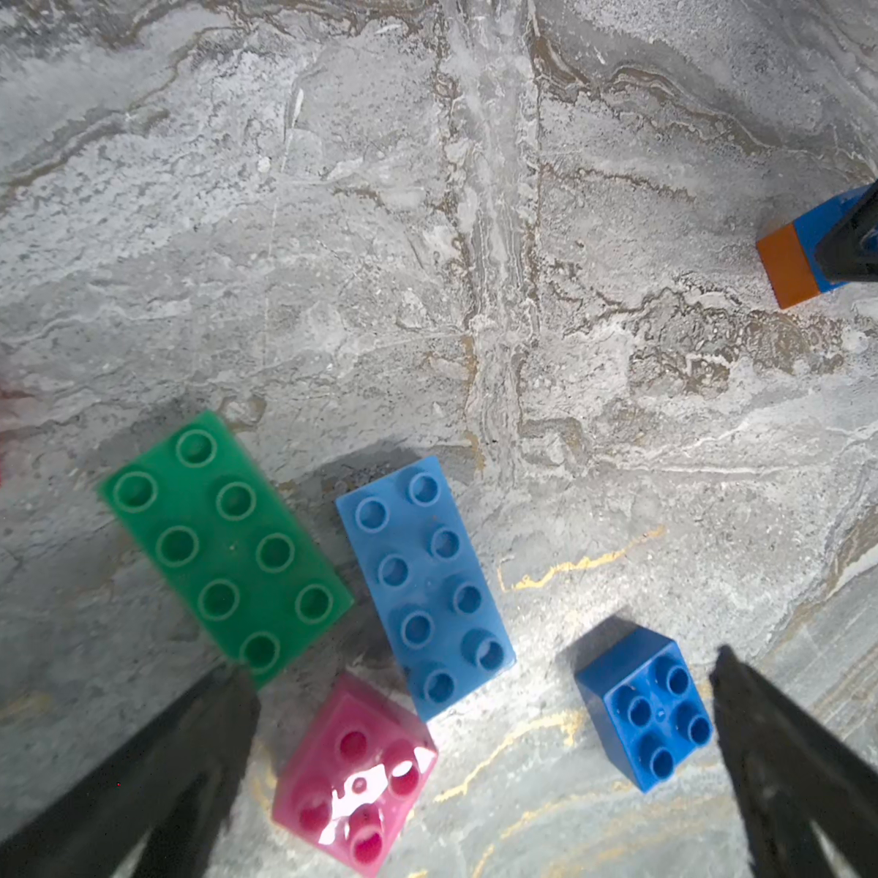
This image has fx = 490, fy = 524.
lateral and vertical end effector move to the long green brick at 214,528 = 70 mm to the left; 6 mm up
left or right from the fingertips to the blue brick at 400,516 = left
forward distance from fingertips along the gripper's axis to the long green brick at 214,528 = 39 mm
